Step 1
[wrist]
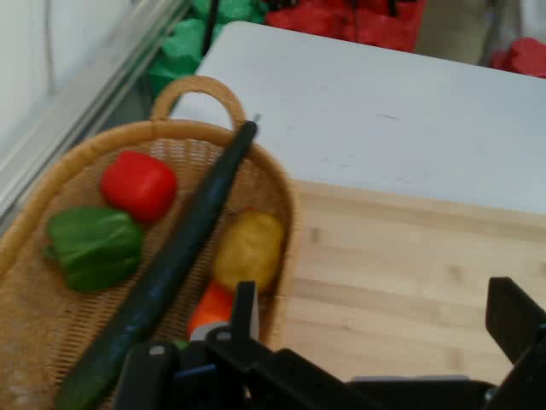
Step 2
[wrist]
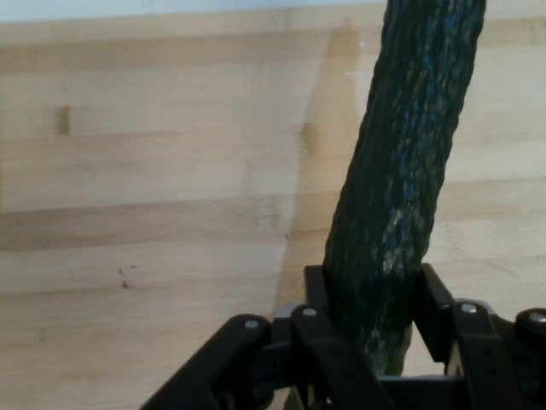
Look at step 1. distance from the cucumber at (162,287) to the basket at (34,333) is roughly 0.122 m
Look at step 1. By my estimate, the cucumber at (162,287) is 0.471 m from the camera.
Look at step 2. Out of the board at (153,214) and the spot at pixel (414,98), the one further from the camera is the board at (153,214).
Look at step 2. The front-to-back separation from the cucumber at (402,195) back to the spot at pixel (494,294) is 0.135 m.
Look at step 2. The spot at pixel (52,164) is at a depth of 0.324 m.
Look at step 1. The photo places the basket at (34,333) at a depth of 0.472 m.
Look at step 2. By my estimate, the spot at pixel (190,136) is 0.333 m from the camera.
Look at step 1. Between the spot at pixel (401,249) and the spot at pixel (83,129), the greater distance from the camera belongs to the spot at pixel (83,129).
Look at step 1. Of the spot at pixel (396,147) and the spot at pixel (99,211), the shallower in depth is the spot at pixel (99,211).
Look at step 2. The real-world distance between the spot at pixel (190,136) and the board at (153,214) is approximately 0.057 m.
